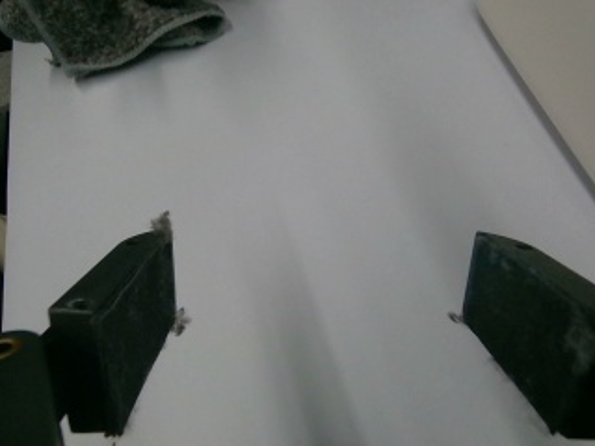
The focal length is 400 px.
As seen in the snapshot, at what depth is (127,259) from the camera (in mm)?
82

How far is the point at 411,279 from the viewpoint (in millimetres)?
192

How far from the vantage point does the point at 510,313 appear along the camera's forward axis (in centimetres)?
8.9

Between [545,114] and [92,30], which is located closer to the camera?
[545,114]

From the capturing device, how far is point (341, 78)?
0.261 m

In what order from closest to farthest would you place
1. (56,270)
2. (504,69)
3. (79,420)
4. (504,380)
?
(79,420) < (504,380) < (56,270) < (504,69)

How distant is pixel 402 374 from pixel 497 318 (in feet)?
0.297

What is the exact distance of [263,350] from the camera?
0.184 m

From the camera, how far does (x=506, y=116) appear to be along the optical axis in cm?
23.2

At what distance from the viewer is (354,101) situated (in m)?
0.251

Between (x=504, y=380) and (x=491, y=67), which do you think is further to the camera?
(x=491, y=67)

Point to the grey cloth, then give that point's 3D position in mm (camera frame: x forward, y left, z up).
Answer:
[110,28], at (279, 133, 138)

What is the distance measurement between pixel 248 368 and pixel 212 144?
0.444ft

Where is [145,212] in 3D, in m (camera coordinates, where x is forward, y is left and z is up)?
(0.227, 0.087, 0.006)

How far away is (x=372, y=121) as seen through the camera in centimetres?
24.2

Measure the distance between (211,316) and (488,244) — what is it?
0.137 meters

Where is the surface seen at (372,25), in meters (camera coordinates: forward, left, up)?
(0.284, -0.052, 0.138)

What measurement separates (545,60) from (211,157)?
0.208m
